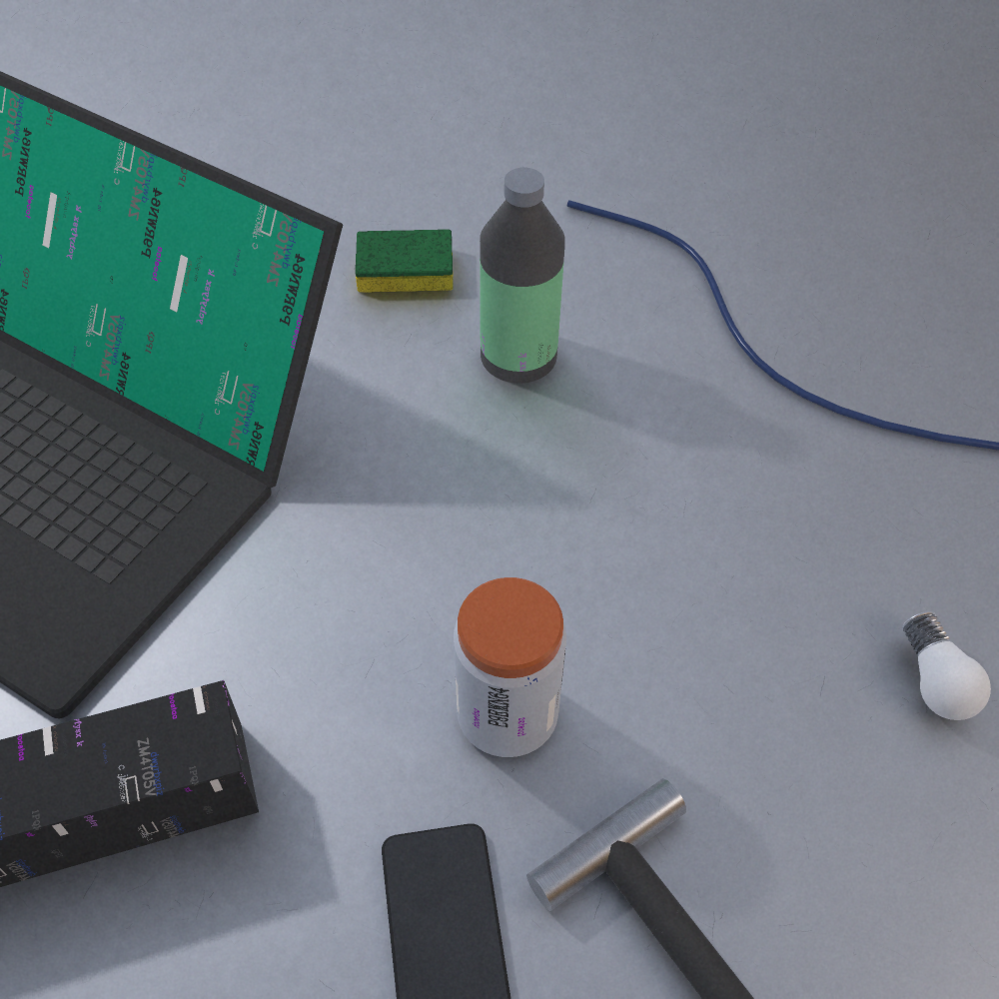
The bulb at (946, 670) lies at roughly 79.6 centimeters from the camera.
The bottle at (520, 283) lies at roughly 90.9 centimeters from the camera.
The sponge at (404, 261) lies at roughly 105.4 centimeters from the camera.
